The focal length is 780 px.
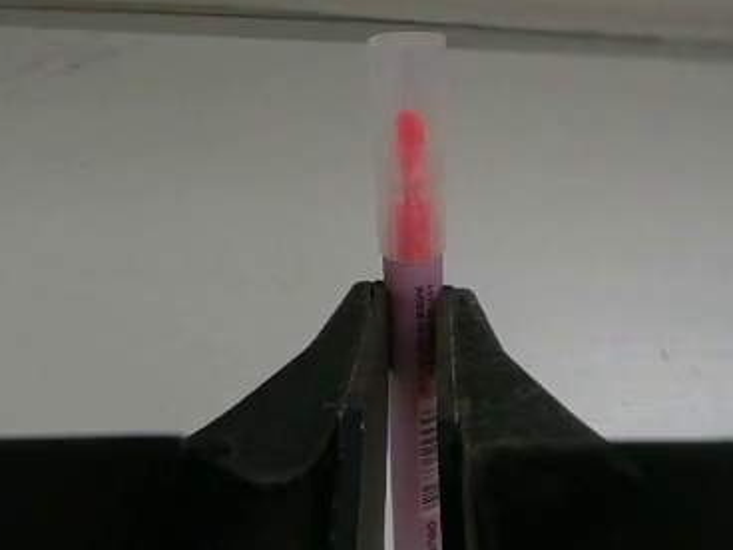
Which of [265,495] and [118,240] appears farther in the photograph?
[118,240]

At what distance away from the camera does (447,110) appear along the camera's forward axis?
511mm

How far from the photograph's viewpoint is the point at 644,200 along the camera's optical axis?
476mm

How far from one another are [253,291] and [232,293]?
0.51 inches

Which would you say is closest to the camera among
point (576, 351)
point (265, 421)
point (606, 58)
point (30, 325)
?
point (265, 421)

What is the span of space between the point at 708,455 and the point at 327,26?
545mm

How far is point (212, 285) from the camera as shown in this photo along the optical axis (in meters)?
0.482

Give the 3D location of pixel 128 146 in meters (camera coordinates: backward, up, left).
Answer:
(-0.521, 0.084, 0.154)

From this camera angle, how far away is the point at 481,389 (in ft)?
0.305

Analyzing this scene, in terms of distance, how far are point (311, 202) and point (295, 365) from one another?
15.57 inches

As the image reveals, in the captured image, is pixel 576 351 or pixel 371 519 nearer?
pixel 371 519

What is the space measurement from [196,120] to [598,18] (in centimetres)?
28.8

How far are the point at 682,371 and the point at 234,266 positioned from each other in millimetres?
272

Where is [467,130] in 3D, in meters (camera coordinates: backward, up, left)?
(-0.504, 0.095, -0.066)

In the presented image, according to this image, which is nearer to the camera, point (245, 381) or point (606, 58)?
point (245, 381)

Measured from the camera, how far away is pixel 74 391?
0.467m

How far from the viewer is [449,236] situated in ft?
1.572

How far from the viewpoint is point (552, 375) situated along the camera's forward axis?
44.3 centimetres

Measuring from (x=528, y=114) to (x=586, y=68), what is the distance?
0.056 metres

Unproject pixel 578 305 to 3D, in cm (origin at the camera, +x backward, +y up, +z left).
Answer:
(-45.6, -1.8, -12.6)

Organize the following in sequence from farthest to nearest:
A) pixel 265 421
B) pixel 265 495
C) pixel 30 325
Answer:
pixel 30 325
pixel 265 421
pixel 265 495

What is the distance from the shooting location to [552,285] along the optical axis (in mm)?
462

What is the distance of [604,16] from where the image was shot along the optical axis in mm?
528
